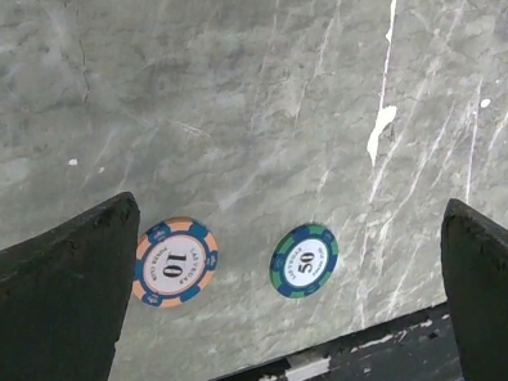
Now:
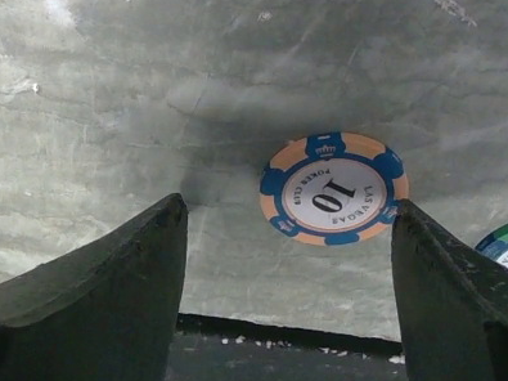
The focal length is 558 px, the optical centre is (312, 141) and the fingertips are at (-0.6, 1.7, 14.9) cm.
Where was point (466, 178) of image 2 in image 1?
[243, 222]
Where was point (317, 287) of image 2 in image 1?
[187, 343]
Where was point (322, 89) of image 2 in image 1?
[144, 200]
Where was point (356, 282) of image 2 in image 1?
[211, 326]
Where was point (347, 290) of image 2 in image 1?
[208, 336]
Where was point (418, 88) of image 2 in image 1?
[196, 179]
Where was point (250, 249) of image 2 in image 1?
[134, 331]
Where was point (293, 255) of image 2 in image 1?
[164, 323]
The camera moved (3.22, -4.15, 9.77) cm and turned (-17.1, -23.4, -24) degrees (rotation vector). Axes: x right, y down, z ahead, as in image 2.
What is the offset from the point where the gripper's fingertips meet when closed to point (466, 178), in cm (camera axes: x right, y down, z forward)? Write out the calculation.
In image 1: (243, 222)
Lens distortion: small
Without the rotation = (243, 222) rotated by (17.1, 23.4, 24) degrees = (478, 70)
Disparity in y = 70 − 178 = -108 px
Pixels from centre = 70 − 141 = -71 px
Depth = (focal length × move down − pixels from centre × move ahead) ÷ disparity = (558 × (-4.15) − (-71) × 9.77) ÷ (-108) = (-2315.7 − (-693.67)) ÷ (-108) = -1622.03 ÷ (-108) = 15.0 cm
Right of the camera = (x − centre x) × depth ÷ focal length = (466 − 312) × 15.0 ÷ 558 = 4.1 cm
Down from the camera = (y − centre y) × depth ÷ focal length = (178 − 141) × 15.0 ÷ 558 = 1.0 cm
From the fingertips = (right, down, depth) − fingertips = (4.1, 1.0, 15.0) − (-0.6, 1.7, 14.9) = (4.7, -0.7, 0.1) cm
Would closing now pinch that exact spot? maybe
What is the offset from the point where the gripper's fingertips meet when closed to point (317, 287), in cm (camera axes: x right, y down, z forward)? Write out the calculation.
In image 1: (187, 343)
Lens distortion: small
Without the rotation = (187, 343) rotated by (17.1, 23.4, 24) degrees = (381, 152)
Disparity in y = 152 − 287 = -135 px
Pixels from centre = 152 − 141 = 11 px
Depth = (focal length × move down − pixels from centre × move ahead) ÷ disparity = (558 × (-4.15) − 11 × 9.77) ÷ (-135) = (-2315.7 − 107.47) ÷ (-135) = -2423.17 ÷ (-135) = 17.9 cm
Right of the camera = (x − centre x) × depth ÷ focal length = (317 − 312) × 17.9 ÷ 558 = 0.2 cm
Down from the camera = (y − centre y) × depth ÷ focal length = (287 − 141) × 17.9 ÷ 558 = 4.7 cm
From the fingertips = (right, down, depth) − fingertips = (0.2, 4.7, 17.9) − (-0.6, 1.7, 14.9) = (0.8, 3.0, 3.0) cm
Would closing now pinch that exact spot? no
